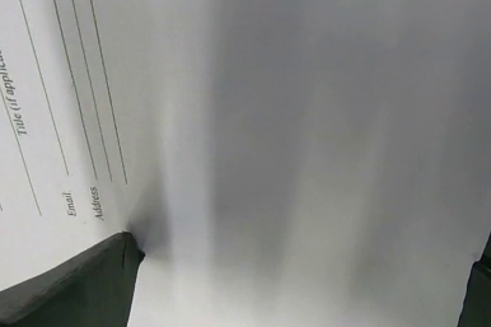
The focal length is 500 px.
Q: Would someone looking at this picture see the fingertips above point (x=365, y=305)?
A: Yes.
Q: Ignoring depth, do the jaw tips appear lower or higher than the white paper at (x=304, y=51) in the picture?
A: The jaw tips are lower in the picture.
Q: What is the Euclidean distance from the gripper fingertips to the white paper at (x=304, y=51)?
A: Close to 5.8 centimetres.
